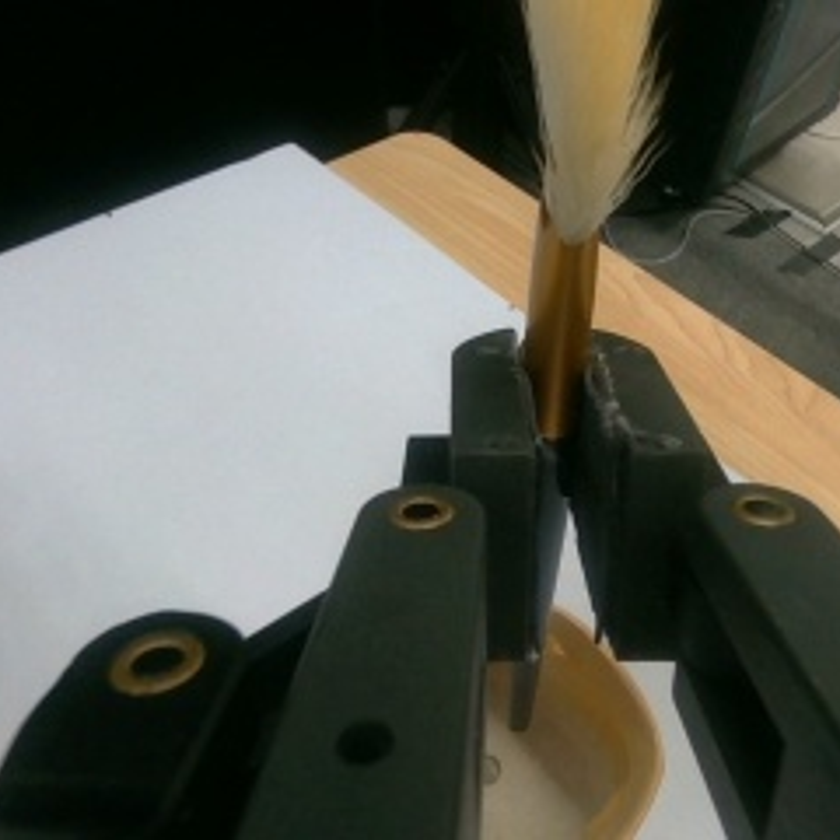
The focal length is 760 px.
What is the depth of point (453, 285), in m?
0.413
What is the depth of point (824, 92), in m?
1.797
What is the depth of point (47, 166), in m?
0.539
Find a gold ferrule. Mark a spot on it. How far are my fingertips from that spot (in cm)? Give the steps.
Where the fingertips would meet: pixel (552, 464), depth ≈ 11.2 cm
Gold ferrule: pixel (561, 278), depth ≈ 9.4 cm
Forward = object depth - fingertip depth = 9.4 - 11.2 = -1.8 cm
Right of the fingertips ≈ 0.0 cm
Down from the fingertips ≈ -2.4 cm
Straight-line distance = √(forward² + right² + down²) = √((-1.8)² + 0.0² + (-2.4)²) = 3.0 cm
